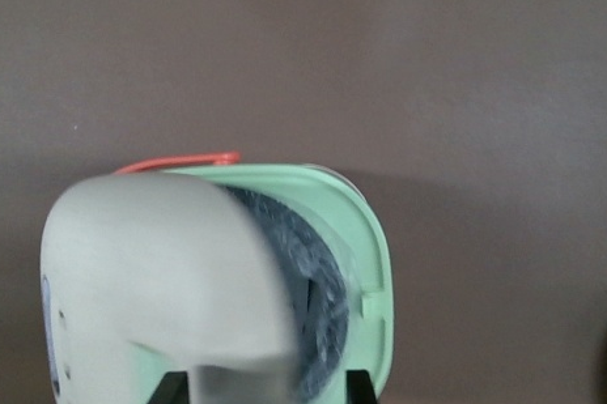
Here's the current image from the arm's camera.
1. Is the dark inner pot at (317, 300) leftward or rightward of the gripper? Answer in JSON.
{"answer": "right"}
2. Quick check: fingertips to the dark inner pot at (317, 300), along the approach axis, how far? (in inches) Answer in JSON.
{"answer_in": 4.3}
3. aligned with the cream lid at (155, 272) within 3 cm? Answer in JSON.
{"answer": false}
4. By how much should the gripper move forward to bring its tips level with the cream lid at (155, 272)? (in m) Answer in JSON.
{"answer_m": 0.014}
